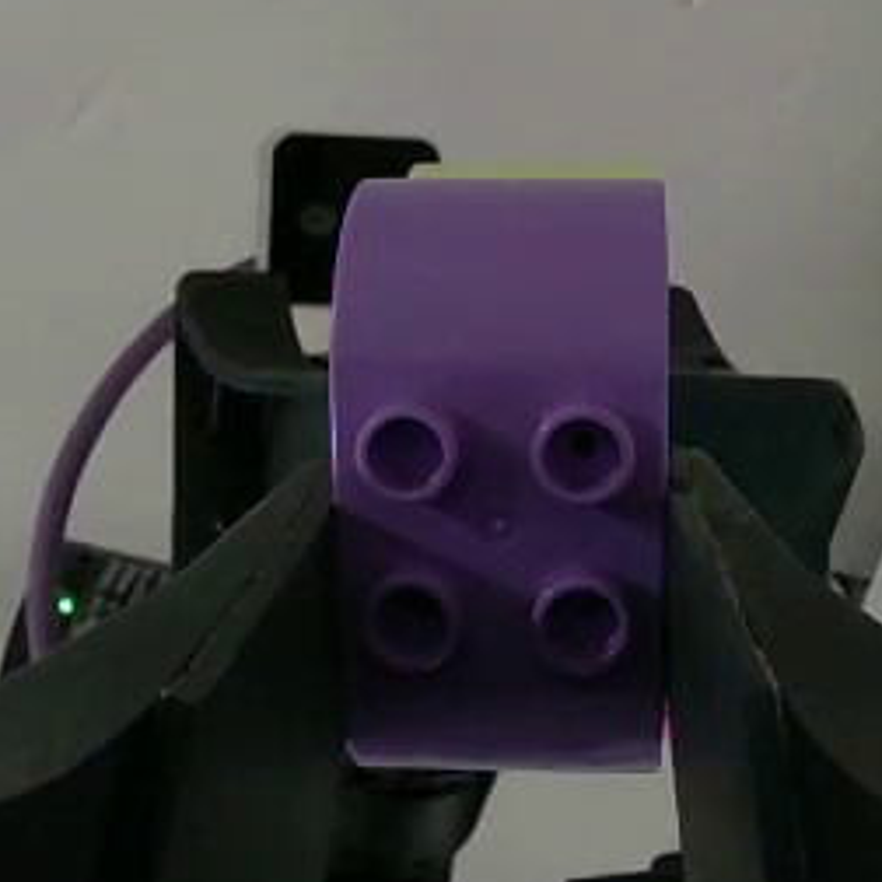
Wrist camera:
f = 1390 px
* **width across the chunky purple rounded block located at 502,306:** 0.030 metres
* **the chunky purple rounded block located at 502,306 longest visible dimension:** 0.056 metres
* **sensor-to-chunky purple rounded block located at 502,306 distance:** 0.130 metres
